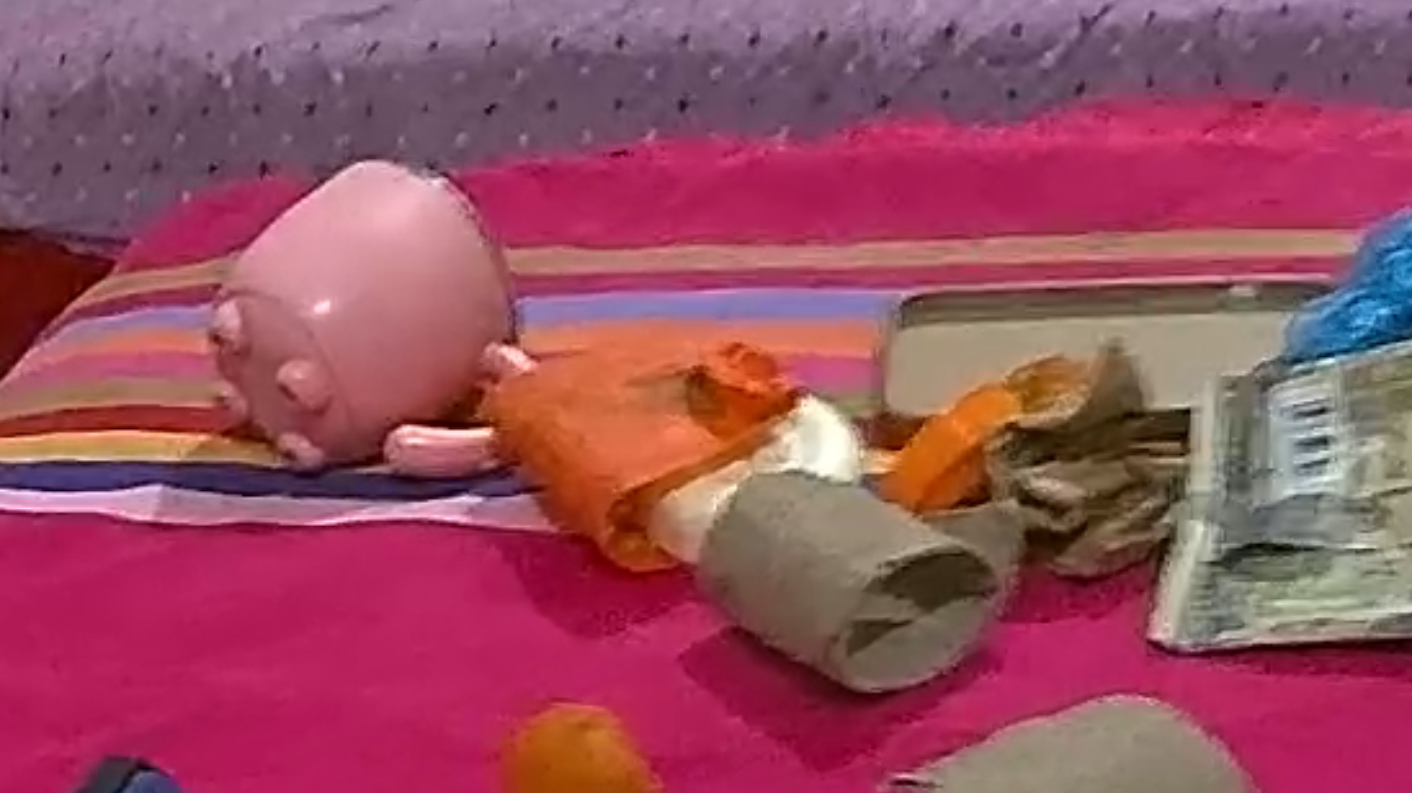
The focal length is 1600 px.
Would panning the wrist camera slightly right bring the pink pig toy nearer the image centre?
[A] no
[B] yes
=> A
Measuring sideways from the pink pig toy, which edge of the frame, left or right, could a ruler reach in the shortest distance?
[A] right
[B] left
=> B
